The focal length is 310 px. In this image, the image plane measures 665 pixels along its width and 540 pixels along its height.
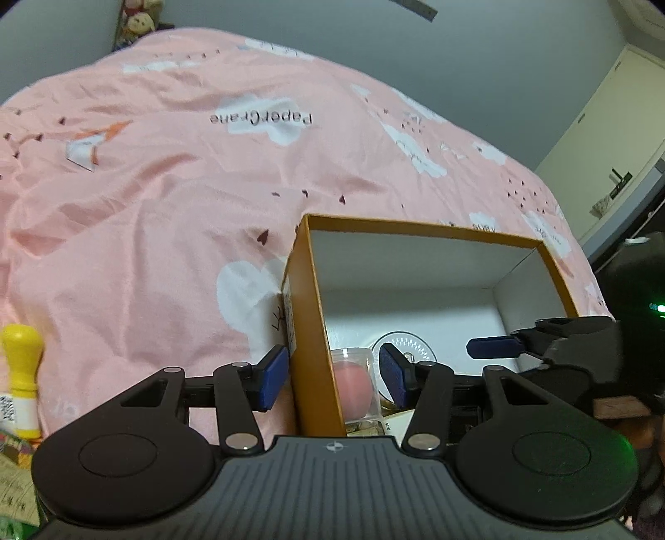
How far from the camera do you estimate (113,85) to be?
1.147ft

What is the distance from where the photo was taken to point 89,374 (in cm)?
16.4

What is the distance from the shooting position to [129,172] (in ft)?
0.870

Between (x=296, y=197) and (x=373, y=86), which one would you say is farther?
(x=373, y=86)

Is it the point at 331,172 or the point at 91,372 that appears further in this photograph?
the point at 331,172

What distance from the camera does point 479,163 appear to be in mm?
898

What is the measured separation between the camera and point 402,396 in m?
0.104

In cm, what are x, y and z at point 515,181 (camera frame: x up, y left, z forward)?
(33.9, -63.2, 91.2)

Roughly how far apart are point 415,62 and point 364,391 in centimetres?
205.1

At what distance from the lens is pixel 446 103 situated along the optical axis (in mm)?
1796

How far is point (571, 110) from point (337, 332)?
271.8cm

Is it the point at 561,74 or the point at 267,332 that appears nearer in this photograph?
the point at 267,332

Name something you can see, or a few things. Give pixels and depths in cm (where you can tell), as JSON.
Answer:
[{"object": "cream door", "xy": [602, 137]}, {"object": "grey wall", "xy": [477, 62], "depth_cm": 153.0}, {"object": "pink bedspread", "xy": [166, 216], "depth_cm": 25.0}]

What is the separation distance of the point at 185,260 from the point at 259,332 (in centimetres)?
8.7

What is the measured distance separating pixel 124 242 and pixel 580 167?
8.700 feet

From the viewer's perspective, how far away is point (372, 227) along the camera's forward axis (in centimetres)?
24.3

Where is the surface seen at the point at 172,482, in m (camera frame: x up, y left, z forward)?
(-0.039, 0.031, 0.043)

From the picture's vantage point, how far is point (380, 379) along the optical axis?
0.269 metres
